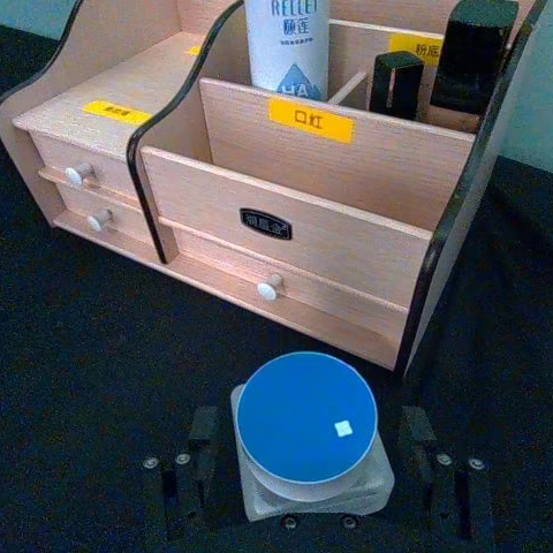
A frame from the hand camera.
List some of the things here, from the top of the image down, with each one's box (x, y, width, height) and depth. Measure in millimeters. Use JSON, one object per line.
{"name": "white bottle", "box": [245, 0, 84, 101], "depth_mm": 228}
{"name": "jar with blue lid", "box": [236, 353, 142, 148], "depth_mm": 167}

